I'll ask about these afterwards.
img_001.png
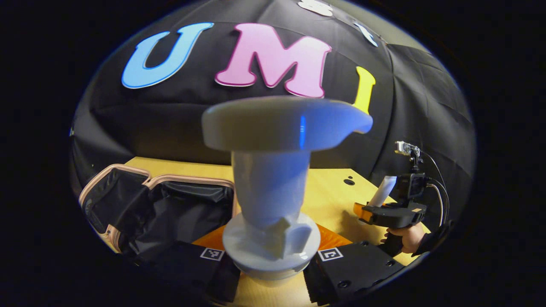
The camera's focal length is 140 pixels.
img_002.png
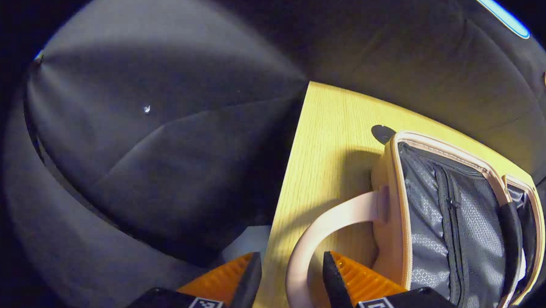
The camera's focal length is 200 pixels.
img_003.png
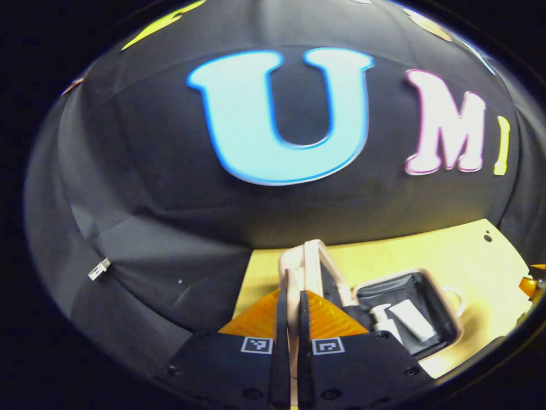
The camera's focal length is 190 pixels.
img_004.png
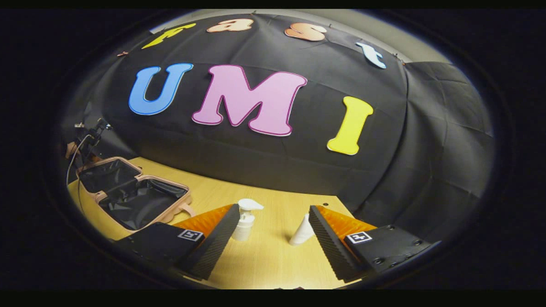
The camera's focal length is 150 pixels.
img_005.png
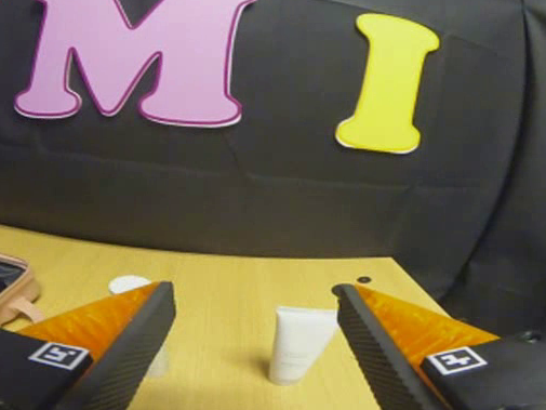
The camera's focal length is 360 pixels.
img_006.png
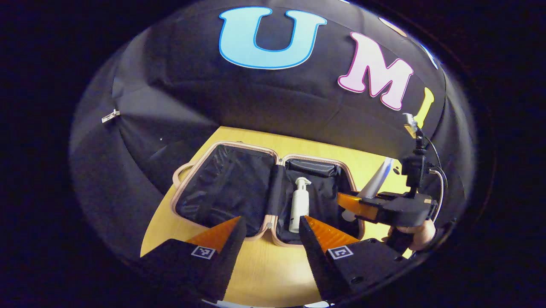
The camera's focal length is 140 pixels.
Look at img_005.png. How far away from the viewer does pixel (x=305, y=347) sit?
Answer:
310 mm
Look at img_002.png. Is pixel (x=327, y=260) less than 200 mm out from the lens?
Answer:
yes
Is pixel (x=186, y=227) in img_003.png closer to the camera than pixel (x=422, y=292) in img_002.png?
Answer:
no
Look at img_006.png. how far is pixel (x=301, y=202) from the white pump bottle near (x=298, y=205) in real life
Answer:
14 mm
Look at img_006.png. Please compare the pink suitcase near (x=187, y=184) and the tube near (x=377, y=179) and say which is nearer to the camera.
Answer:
the tube
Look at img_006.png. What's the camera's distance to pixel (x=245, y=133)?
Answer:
609 mm
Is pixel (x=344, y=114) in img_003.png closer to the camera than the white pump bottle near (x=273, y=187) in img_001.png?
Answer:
no
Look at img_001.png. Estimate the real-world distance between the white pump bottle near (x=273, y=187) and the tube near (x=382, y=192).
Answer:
319 mm
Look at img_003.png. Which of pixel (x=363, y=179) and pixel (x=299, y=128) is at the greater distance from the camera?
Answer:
pixel (x=363, y=179)
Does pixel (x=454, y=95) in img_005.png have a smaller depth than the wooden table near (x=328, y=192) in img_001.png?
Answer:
no
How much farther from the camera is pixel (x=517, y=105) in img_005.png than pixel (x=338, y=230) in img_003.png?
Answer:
167 mm
